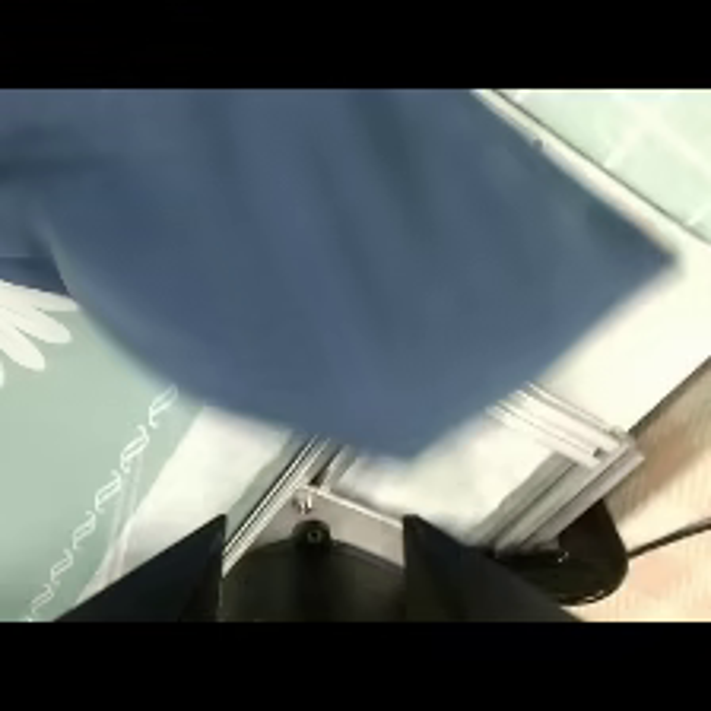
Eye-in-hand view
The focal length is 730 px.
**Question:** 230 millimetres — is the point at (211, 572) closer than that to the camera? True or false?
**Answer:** true

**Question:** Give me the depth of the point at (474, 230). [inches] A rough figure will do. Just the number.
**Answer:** 13

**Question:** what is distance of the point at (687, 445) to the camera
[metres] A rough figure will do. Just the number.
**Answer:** 0.44

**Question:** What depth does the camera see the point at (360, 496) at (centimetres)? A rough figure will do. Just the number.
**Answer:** 44

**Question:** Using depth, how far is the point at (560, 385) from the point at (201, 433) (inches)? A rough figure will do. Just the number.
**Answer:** 8

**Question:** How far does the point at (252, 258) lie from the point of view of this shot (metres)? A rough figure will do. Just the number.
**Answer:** 0.33

